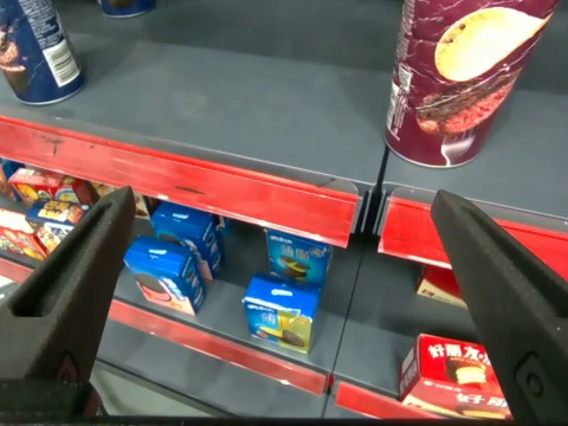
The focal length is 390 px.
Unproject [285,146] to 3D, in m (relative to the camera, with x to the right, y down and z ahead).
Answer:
(0.001, -0.050, 0.292)

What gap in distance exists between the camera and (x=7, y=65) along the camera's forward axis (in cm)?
31.0

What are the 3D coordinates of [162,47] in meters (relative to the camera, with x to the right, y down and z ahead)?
(-0.128, -0.175, 0.399)

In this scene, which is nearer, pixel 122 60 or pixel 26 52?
pixel 26 52

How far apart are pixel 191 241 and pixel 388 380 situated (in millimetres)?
357

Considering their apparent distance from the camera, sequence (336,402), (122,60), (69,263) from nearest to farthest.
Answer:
(69,263) < (122,60) < (336,402)

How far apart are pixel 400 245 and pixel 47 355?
23.0cm

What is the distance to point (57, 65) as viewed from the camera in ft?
1.074

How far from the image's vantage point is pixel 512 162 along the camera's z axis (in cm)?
26.8

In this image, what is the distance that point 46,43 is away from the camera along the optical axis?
31.2cm

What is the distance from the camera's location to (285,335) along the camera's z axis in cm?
57.1

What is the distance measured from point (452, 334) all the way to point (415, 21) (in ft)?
1.747

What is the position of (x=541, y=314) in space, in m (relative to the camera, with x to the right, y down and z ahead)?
(0.051, 0.020, 0.079)

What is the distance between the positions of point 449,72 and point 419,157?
0.205ft

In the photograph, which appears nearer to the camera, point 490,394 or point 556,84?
point 556,84

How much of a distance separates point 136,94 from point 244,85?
100mm

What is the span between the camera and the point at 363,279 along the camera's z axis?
677 mm

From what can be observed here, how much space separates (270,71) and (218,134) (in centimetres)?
9.6

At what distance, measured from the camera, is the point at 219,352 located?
0.637 m

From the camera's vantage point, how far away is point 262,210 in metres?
0.291

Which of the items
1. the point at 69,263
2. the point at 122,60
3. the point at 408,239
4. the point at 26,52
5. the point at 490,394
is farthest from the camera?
the point at 490,394

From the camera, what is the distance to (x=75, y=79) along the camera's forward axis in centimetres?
34.7

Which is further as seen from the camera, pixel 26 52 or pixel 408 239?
pixel 26 52
